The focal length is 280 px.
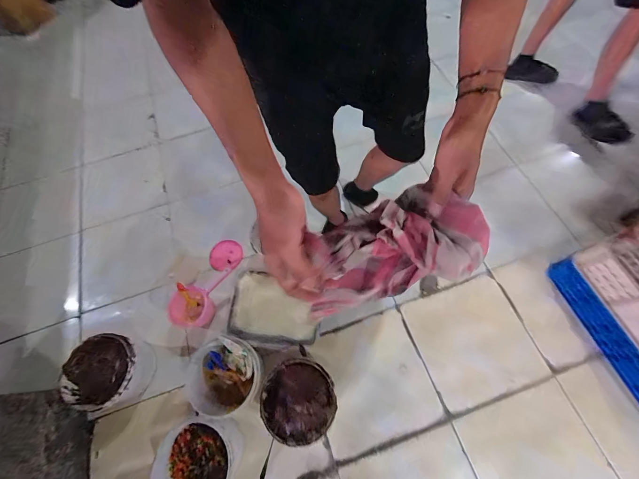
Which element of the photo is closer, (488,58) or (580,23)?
(488,58)

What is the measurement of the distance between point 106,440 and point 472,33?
1.45 metres

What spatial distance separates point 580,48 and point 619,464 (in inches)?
78.50

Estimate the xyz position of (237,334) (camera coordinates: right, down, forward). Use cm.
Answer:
(-30.1, 34.7, 101.7)

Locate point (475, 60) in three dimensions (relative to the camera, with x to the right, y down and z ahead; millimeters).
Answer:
(190, -218, 338)

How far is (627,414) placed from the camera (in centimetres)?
91.8

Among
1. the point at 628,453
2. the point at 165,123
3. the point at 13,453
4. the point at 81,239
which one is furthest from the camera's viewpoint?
the point at 165,123

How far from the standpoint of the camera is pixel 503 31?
321 mm

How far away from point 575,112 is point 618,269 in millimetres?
1148

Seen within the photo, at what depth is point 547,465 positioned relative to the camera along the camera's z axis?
91.2cm

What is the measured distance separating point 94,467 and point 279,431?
665mm

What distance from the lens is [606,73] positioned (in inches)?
44.80

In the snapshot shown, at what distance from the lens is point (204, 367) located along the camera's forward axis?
898 mm

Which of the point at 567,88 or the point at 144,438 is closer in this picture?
the point at 144,438

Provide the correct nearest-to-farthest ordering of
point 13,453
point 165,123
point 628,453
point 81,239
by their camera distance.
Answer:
point 13,453, point 628,453, point 81,239, point 165,123

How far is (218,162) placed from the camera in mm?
1475

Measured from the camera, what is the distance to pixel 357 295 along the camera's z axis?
42.1 centimetres

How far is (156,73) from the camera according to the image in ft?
5.21

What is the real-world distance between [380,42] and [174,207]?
1.20 metres

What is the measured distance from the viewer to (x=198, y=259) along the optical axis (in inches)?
51.33

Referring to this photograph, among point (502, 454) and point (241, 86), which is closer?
point (241, 86)

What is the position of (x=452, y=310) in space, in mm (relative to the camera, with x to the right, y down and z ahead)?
(508, 272, 1061)

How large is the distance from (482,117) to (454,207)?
0.367ft
